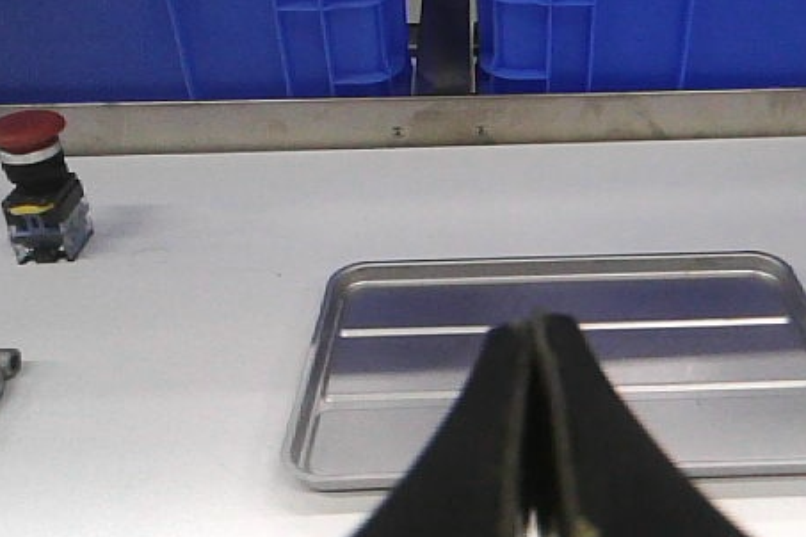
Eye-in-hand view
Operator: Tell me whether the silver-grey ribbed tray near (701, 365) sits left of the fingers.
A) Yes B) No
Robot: B
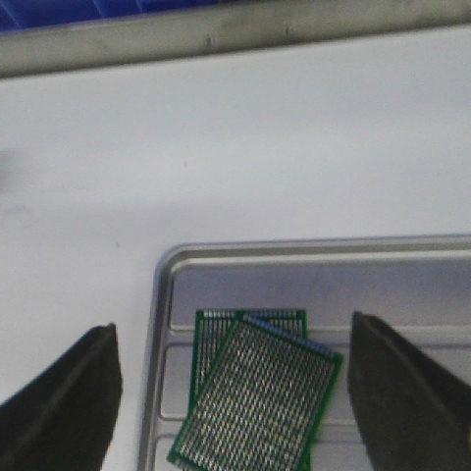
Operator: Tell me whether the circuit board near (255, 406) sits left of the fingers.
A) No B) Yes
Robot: A
